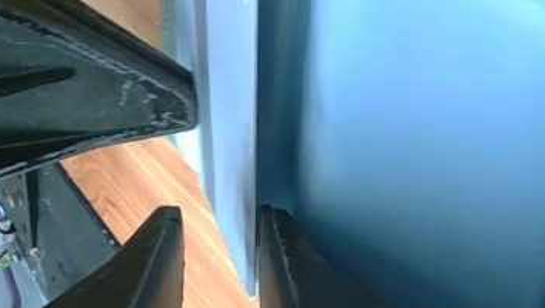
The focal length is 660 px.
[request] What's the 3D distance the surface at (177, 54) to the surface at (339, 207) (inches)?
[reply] 3.4 inches
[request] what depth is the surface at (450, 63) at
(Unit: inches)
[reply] 4.1 inches
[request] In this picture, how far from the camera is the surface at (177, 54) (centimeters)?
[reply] 19.7 centimeters
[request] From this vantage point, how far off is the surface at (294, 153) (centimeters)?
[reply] 14.3 centimeters
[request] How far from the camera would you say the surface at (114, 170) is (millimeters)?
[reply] 277 millimeters
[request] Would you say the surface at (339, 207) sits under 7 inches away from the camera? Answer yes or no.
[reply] yes
